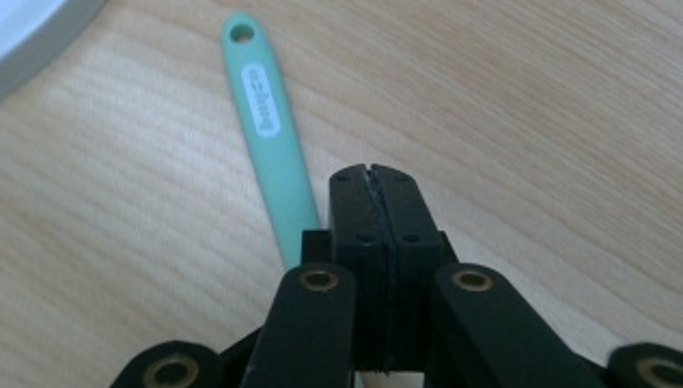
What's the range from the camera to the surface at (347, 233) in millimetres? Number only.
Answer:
79
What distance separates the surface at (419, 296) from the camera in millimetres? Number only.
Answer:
78
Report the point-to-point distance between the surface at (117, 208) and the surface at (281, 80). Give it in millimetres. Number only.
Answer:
59
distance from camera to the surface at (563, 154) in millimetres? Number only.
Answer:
137
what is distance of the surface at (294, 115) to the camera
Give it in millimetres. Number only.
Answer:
139
